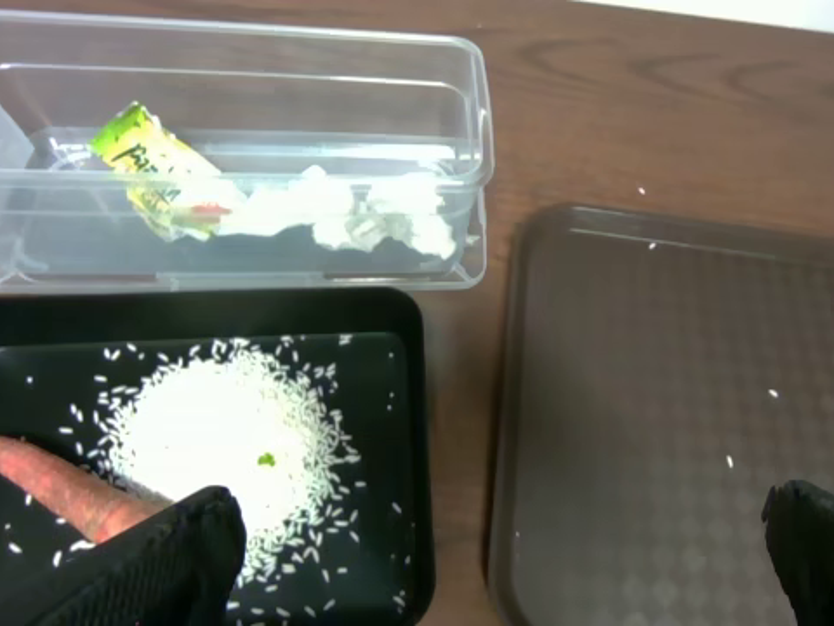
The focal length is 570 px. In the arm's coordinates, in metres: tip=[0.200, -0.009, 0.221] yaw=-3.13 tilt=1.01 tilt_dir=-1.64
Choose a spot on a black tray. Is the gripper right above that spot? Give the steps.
Black tray: at (13, 338)
Where the gripper would land: (438, 611)
Offset right in the image ≈ -0.261 m
Offset up in the image ≈ 0.136 m
Image right, in the arm's axes = (cos(yaw), sin(yaw)) = (cos(-3.13), sin(-3.13)) = (-1.000, -0.012)
Image up, in the arm's axes = (-sin(yaw), cos(yaw)) = (0.012, -1.000)
Move = offset right * image right + offset up * image up = -0.261 * (-1.000, -0.012) + 0.136 * (0.012, -1.000) = (0.263, -0.133) m
New position = tip + move = (0.200, -0.009) + (0.263, -0.133) = (0.463, -0.142) m
Distance to move = sqrt(0.263^2 + (-0.133)^2) = 0.295 m
Lined up (within 0.02 m)? 0.295 >= 0.02, so no
